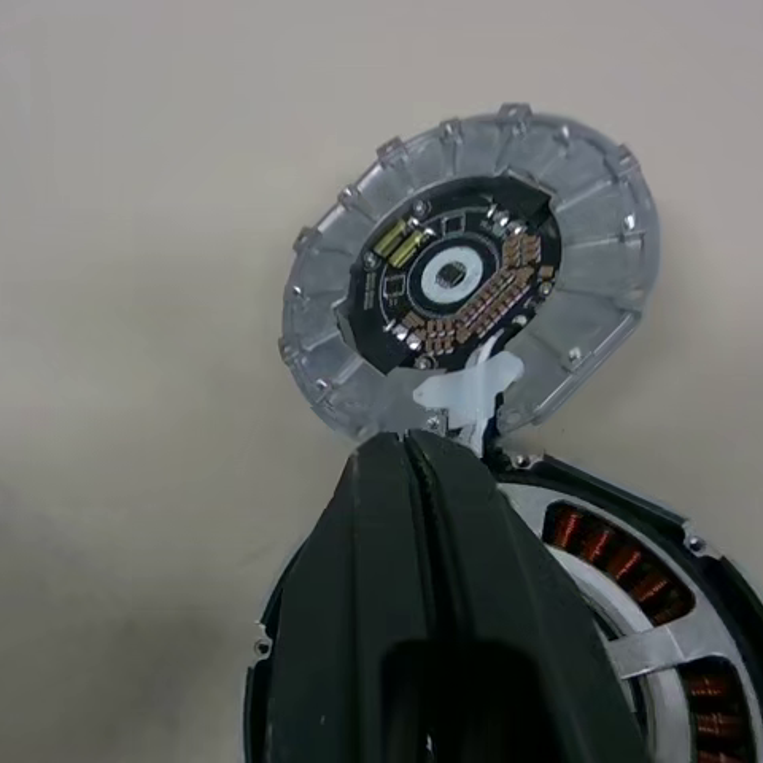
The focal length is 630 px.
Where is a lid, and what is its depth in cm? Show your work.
Location: (471, 278)
Endpoints: (328, 423), (604, 138)
Apparent size = sqrt((604 - 328)^2 + (423 - 138)^2) = 397 px
Real size ≈ 8.2 cm
Depth = focal length * real size / apparent size = 630 * 8.2 / 397 = 13.0 cm
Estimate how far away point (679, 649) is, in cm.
10.7
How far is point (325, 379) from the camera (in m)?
0.139
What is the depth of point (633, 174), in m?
0.124
